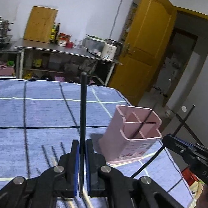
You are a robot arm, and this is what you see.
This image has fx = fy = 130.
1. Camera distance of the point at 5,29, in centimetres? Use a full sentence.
The point at 5,29 has a depth from the camera of 83 centimetres.
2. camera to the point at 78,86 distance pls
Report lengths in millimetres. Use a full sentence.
The point at 78,86 sits 630 millimetres from the camera.
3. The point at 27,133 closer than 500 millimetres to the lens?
Yes
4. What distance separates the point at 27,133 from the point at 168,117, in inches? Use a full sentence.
The point at 168,117 lies at a distance from the point at 27,133 of about 112 inches.
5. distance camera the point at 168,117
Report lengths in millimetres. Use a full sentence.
The z-distance from the camera to the point at 168,117 is 2618 millimetres.
